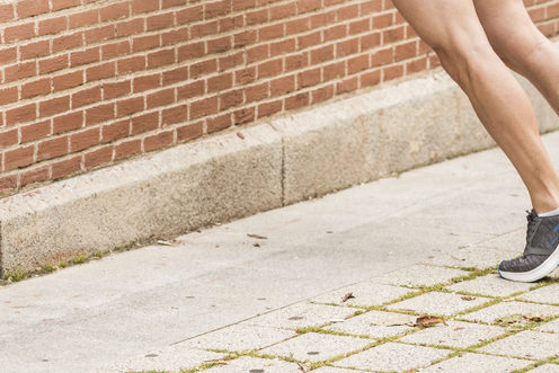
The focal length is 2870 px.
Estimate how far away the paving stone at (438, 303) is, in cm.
906.1
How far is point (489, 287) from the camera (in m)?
9.360
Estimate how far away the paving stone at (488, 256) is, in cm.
1008.0
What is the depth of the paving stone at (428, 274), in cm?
965.3
